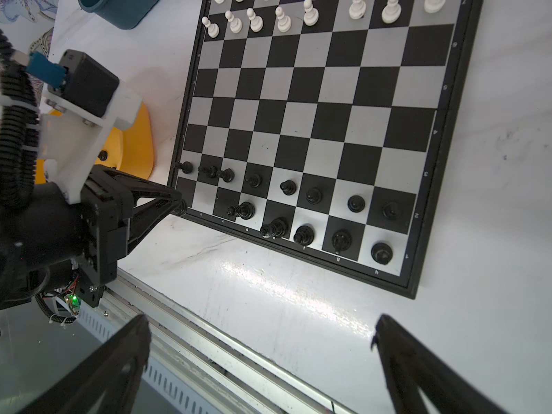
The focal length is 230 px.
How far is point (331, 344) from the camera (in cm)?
25.1
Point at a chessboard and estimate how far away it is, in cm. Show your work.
Pixel: (321, 109)
Edges: (185, 90), (448, 149)
Size in the image = √((448 − 185)² + (149 − 90)²) = 270 px
True size ≈ 31.6 cm
Distance = focal length × true size / size in the image = 230 × 31.6 / 270 = 26.9 cm
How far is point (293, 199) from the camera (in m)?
0.256
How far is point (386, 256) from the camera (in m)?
0.202
